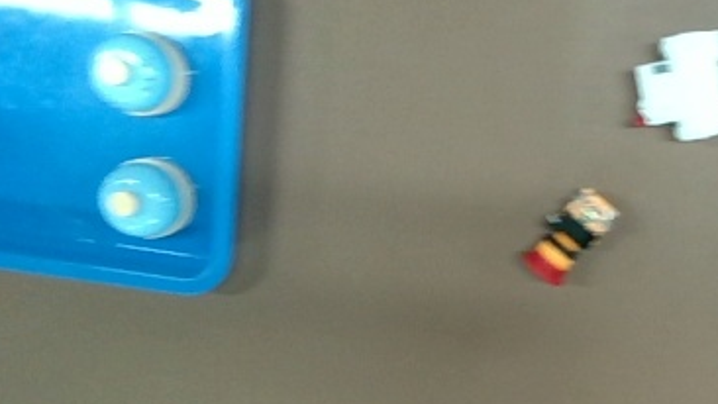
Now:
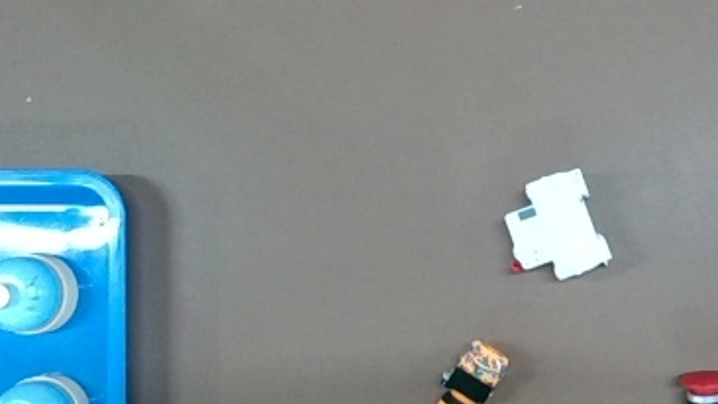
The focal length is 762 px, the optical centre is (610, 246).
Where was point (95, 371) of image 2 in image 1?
[201, 160]
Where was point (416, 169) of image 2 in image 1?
[548, 3]
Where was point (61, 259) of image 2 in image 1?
[172, 42]
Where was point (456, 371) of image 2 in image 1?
[562, 216]
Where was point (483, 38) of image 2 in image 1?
out of view
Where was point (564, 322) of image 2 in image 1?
[673, 183]
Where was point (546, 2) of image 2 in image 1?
out of view
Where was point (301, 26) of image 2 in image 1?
out of view
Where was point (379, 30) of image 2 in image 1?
out of view
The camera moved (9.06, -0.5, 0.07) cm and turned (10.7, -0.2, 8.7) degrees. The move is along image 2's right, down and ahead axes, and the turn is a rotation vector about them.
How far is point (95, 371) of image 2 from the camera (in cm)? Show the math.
Match in image 1: (201, 160)
Lens distortion: too large to triangulate
Estimated depth ≈ 60.5 cm
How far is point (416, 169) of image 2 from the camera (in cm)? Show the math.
Match in image 1: (548, 3)
Lens distortion: small
Without the rotation = (548, 3) rotated by (-10.7, 0.2, -8.7) degrees = (529, 163)
Shift in x = 529 − 416 = 113 px
Pixels from centre = 529 − 610 = -81 px
Depth = (focal length × move right − pixels from centre × move ahead) ÷ shift = (762 × 9.06 − (-81) × 0.07) ÷ 113 = (6903.72 − (-5.67)) ÷ 113 = 6909.39 ÷ 113 = 61.1 cm
